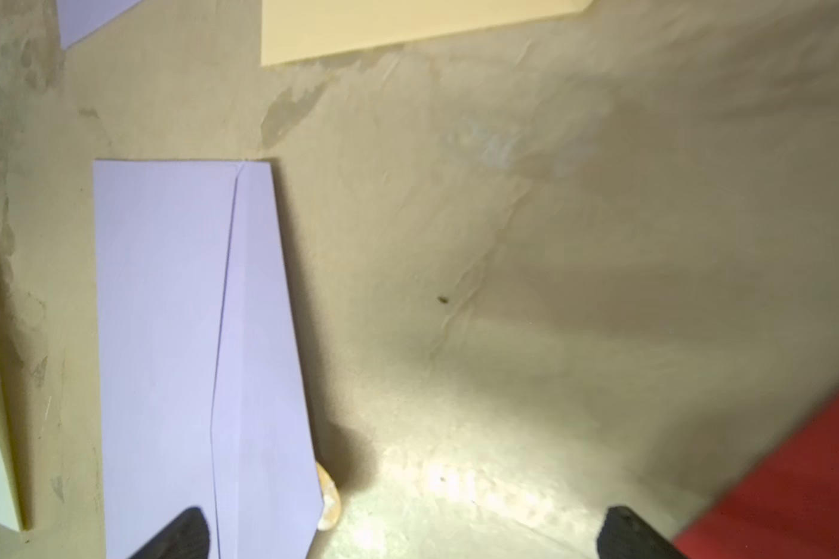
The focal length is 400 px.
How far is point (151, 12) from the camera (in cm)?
18.2
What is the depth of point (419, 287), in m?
0.134
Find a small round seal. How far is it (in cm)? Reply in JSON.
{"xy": [329, 505], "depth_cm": 16.0}
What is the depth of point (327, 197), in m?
0.147
